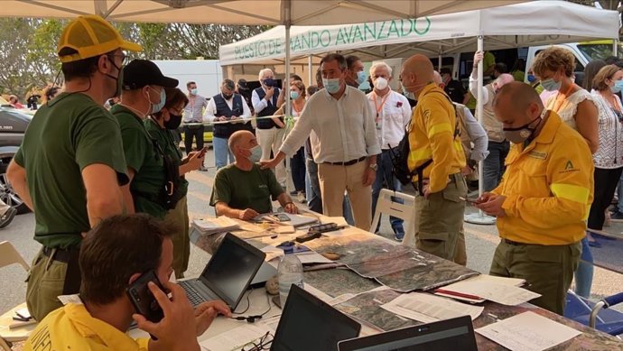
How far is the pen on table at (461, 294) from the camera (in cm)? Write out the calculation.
Endpoints: (436, 290), (482, 299)
Actual size: about 18.8 cm
Size in the image = sqrt((482 - 436)^2 + (299 - 290)^2) = 47 px
Focal length: about 510 px
Distance = focal length * actual size / size in the image = 510 * 18.8 / 47 = 204.0 cm
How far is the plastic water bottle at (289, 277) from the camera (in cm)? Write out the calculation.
Endpoints: (283, 255), (283, 308)
Actual size: about 22.6 cm
Size in the image = 308 - 255 = 53 px
Distance = focal length * actual size / size in the image = 510 * 22.6 / 53 = 217.5 cm
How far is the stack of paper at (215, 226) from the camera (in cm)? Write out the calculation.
Endpoints: (194, 227), (238, 222)
Actual size: about 28.5 cm
Size in the image = sqrt((238 - 194)^2 + (227 - 222)^2) = 44 px
Distance = focal length * actual size / size in the image = 510 * 28.5 / 44 = 330.3 cm
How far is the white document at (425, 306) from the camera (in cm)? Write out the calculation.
Endpoints: (381, 305), (483, 309)
Actual size: about 38.9 cm
Size in the image = sqrt((483 - 381)^2 + (309 - 305)^2) = 102 px
Distance = focal length * actual size / size in the image = 510 * 38.9 / 102 = 194.5 cm
